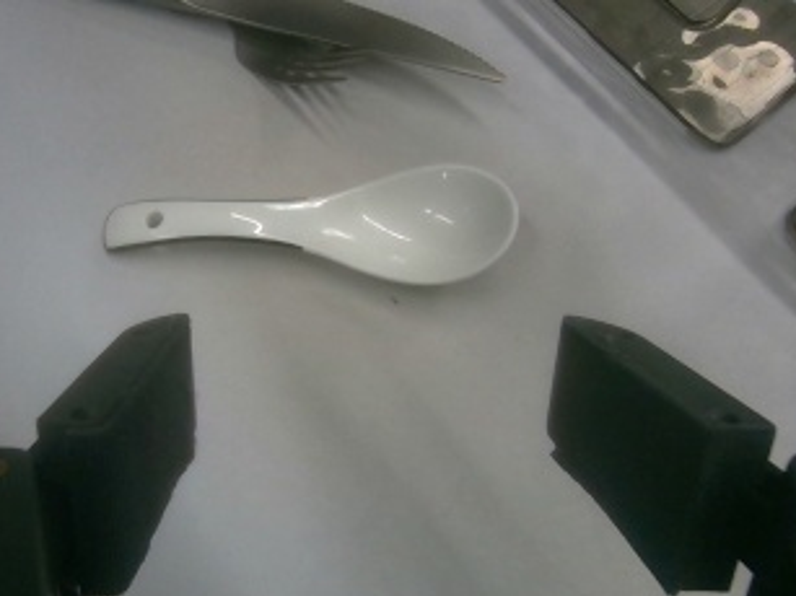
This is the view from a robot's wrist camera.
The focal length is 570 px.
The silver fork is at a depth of 0.218 m.
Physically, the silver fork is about 0.043 m in length.
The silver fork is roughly 0.018 m across.
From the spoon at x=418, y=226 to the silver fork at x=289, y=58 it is 0.086 m.
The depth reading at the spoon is 0.195 m.
